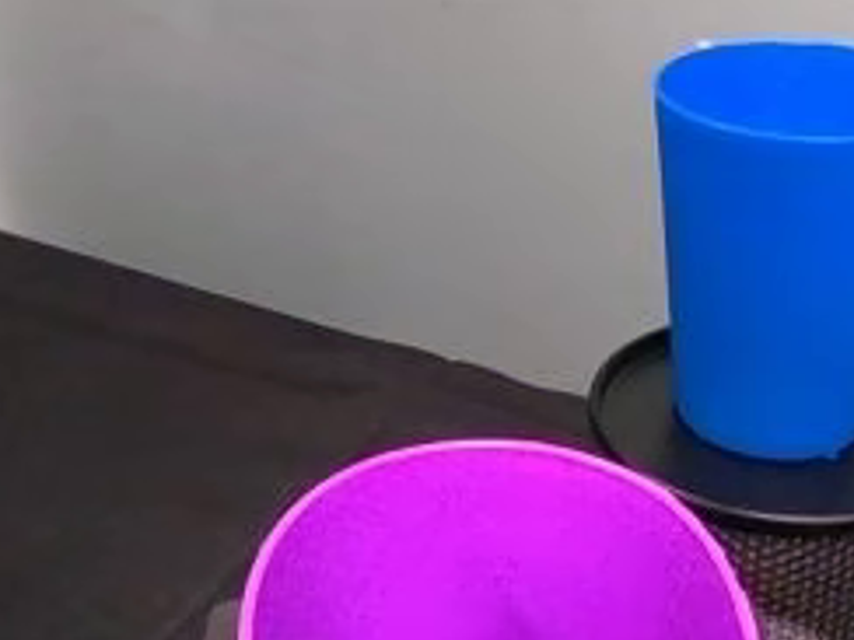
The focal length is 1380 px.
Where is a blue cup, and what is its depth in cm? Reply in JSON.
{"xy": [799, 148], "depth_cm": 27.0}
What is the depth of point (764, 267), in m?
0.286
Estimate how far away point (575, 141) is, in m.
0.813
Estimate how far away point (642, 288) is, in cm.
83.0
